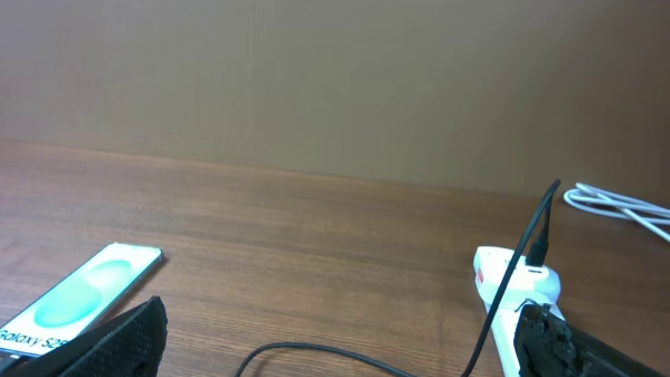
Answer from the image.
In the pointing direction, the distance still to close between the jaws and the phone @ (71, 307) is 18 cm.
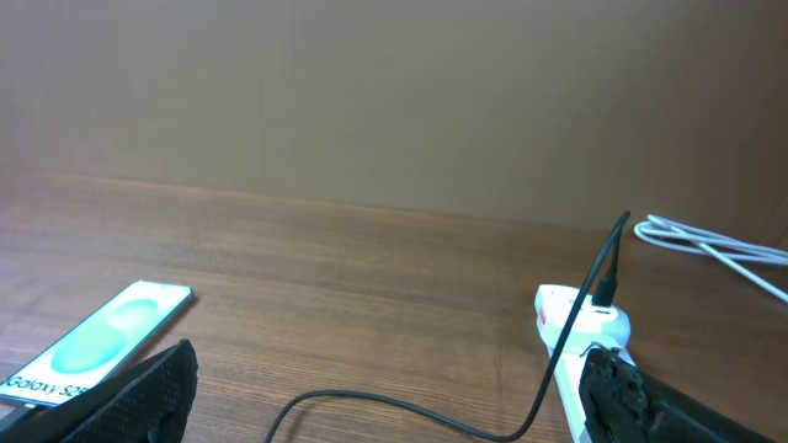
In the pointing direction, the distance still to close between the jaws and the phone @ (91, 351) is 18 cm.
